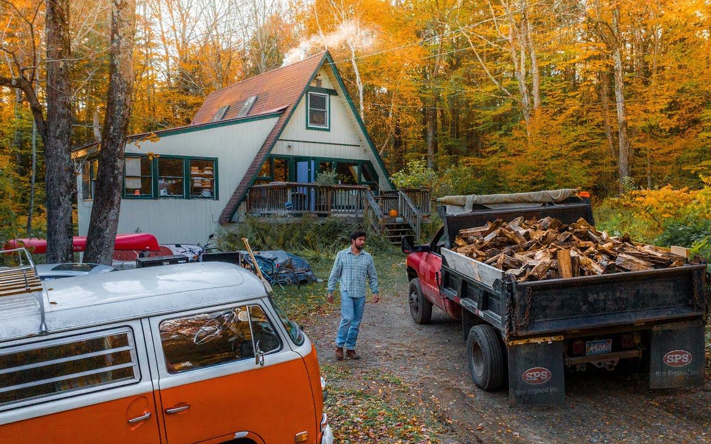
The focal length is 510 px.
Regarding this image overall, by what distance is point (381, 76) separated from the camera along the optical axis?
3133cm

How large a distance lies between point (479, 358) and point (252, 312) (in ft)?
10.7

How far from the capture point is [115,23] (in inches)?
378

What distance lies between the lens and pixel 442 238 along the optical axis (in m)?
8.27

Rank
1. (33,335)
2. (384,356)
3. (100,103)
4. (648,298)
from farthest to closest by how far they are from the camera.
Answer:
(100,103), (384,356), (648,298), (33,335)

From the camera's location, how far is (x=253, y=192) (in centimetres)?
1902

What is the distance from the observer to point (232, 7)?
33.9 metres

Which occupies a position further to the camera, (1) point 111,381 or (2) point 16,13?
(2) point 16,13

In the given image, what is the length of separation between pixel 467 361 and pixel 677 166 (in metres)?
21.1

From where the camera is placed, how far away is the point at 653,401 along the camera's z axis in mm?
5316

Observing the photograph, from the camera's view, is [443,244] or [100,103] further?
[100,103]

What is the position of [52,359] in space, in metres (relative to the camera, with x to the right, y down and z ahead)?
(-1.85, 0.84, 3.13)

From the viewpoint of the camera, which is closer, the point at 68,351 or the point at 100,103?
the point at 68,351

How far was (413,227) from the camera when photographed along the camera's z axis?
62.3ft

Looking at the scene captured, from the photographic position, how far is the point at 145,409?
3.28m

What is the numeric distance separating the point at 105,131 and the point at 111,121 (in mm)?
222

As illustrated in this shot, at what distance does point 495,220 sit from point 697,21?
20341 millimetres

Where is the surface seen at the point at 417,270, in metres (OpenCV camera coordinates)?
(1.09, 0.85, 9.00)

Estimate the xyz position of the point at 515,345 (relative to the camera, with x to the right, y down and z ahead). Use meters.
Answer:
(1.55, 1.20, 4.96)

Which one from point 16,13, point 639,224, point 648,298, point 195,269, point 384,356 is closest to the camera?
point 195,269

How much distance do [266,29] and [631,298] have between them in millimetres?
33473

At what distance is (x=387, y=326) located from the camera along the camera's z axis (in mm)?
9016

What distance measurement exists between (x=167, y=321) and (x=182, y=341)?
0.18 meters
